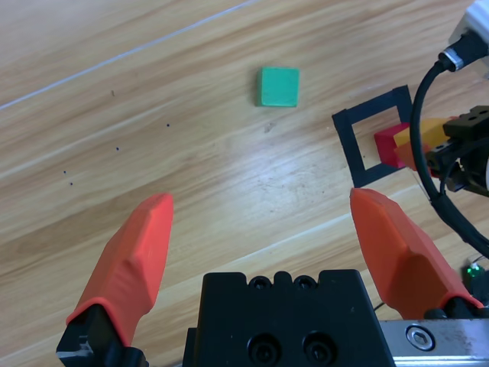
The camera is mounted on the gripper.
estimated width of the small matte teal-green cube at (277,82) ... 4 centimetres.
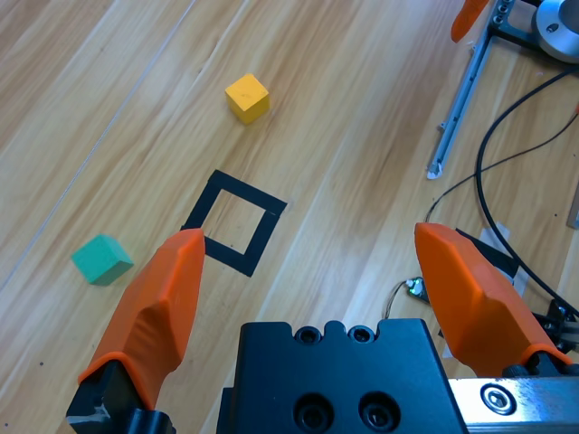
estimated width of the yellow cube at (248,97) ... 5 centimetres.
